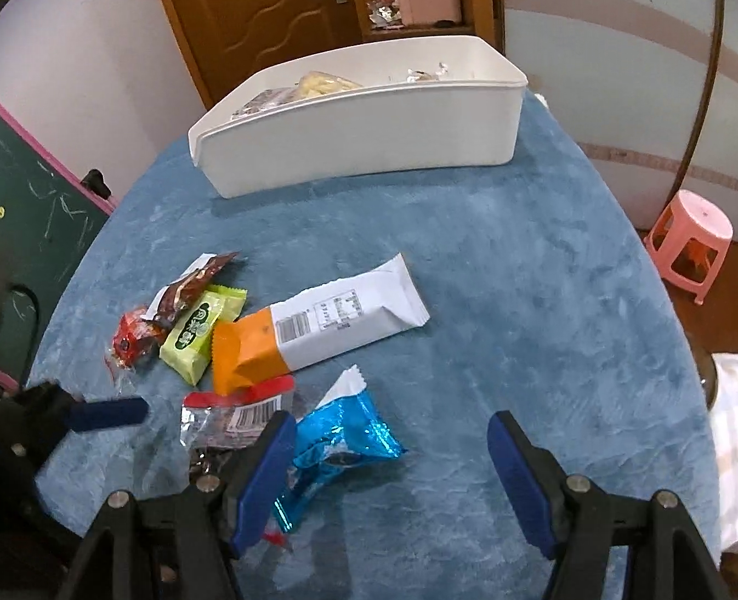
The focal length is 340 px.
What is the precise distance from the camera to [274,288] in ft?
0.746

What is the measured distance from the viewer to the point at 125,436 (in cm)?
18.0

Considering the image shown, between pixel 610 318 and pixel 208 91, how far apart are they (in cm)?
184.5

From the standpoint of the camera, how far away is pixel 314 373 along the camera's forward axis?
0.181m

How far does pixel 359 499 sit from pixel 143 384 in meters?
0.181

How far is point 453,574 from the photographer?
0.346 ft

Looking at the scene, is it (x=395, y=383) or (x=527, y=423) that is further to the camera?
(x=395, y=383)

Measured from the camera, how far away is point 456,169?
0.272m

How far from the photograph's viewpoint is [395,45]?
0.357 m

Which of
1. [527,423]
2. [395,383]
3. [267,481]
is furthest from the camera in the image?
[395,383]

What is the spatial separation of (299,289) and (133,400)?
0.132 metres

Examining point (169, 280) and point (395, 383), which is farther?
point (169, 280)

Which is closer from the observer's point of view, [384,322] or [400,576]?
[400,576]

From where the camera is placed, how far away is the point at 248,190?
0.308 meters

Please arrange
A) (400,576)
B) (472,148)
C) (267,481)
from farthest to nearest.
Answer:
(472,148) → (400,576) → (267,481)

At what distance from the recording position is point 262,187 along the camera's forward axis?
0.305 meters

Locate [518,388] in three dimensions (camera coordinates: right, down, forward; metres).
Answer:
(0.075, 0.043, 0.152)

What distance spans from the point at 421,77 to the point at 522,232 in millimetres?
218

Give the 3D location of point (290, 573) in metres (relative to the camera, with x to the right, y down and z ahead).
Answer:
(-0.040, 0.128, 0.117)

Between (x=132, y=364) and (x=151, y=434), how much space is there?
0.056 metres

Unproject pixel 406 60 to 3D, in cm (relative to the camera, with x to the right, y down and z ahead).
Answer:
(4.4, -33.1, 37.4)

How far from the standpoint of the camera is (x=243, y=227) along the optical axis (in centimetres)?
28.2

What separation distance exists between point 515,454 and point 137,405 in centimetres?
19.9
